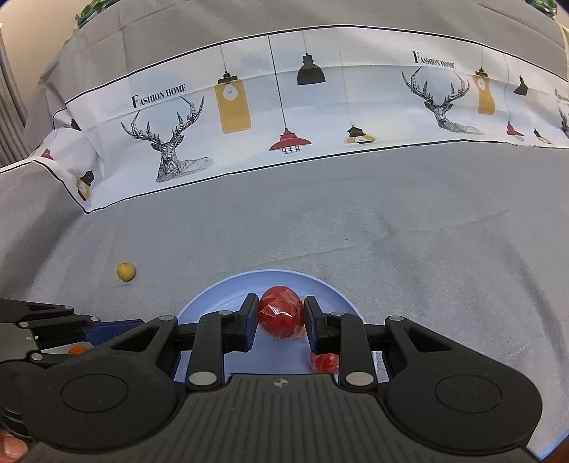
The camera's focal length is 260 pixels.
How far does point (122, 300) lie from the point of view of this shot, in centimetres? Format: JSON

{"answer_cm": 30.4}

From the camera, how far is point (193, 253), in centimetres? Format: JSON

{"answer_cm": 34.5}

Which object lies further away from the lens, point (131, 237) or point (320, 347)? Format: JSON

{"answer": "point (131, 237)"}

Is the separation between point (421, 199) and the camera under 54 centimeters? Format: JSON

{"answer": true}

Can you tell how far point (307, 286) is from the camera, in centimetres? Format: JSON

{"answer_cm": 26.5}

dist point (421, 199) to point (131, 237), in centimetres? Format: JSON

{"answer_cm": 45.1}

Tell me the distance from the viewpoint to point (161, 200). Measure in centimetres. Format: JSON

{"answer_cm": 44.0}

